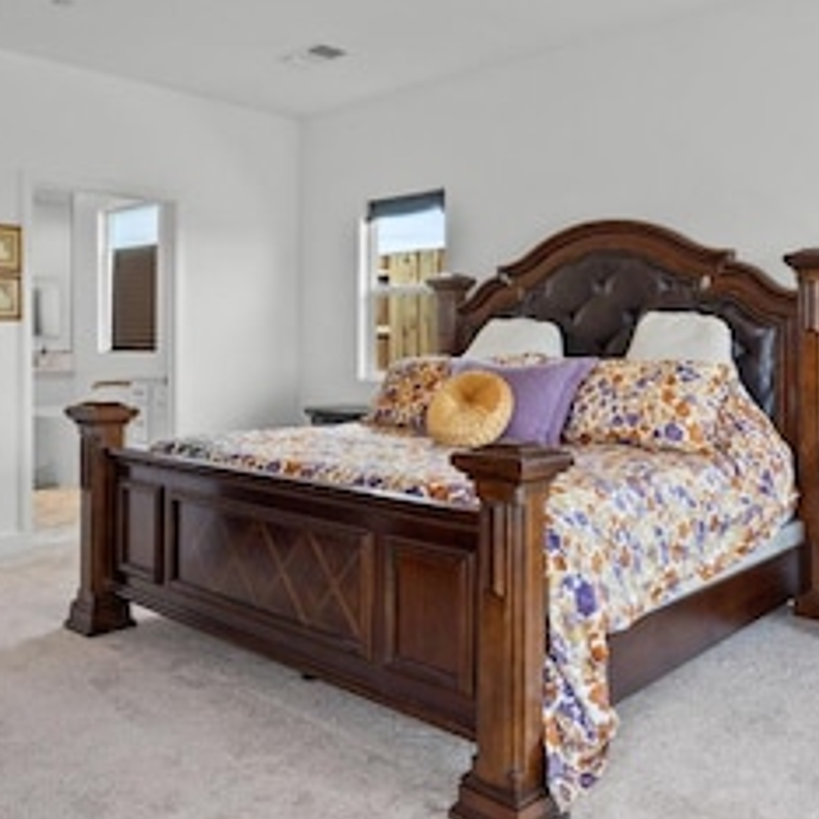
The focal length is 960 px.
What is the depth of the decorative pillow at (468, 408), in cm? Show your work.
Edges: (426, 408), (513, 408)
True size ~ 30.7 cm
Apparent size = 513 - 426 = 87 px
Depth = focal length * true size / apparent size = 960 * 30.7 / 87 = 338.8 cm
